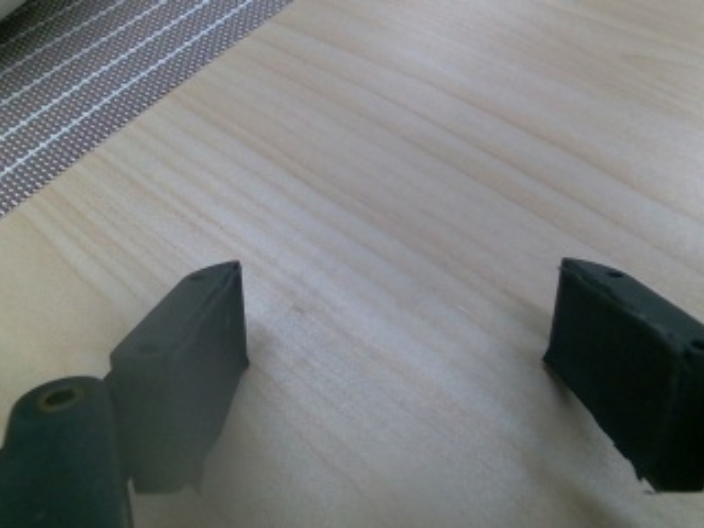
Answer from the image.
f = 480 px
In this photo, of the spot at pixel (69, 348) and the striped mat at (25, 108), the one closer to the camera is the spot at pixel (69, 348).
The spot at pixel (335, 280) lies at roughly 11.5 cm from the camera.
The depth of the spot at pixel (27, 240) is 12.2 cm.
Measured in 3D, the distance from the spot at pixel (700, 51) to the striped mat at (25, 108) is 21.7 cm.
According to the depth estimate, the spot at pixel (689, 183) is 12.8 cm from the camera.
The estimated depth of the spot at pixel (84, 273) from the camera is 11.7 cm.
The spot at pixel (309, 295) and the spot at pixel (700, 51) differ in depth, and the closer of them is the spot at pixel (309, 295).
